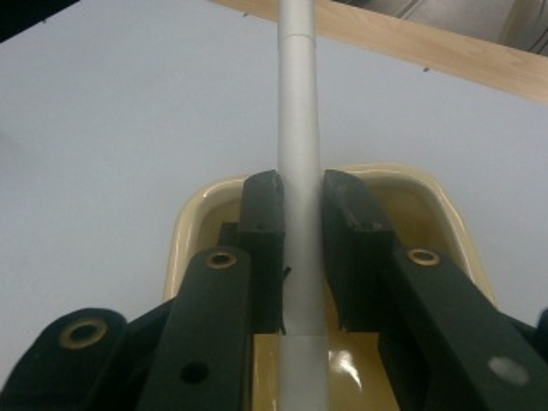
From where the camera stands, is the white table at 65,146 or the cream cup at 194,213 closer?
The cream cup.
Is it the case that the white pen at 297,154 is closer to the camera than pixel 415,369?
No.
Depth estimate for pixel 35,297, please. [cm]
21.9 centimetres.
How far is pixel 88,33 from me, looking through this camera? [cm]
39.6 centimetres.
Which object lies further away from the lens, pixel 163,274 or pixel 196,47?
Pixel 196,47.
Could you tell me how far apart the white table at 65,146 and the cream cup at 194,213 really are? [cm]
23.7 centimetres.
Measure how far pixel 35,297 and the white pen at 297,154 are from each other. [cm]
20.1 centimetres.
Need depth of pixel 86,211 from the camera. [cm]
25.5 centimetres.
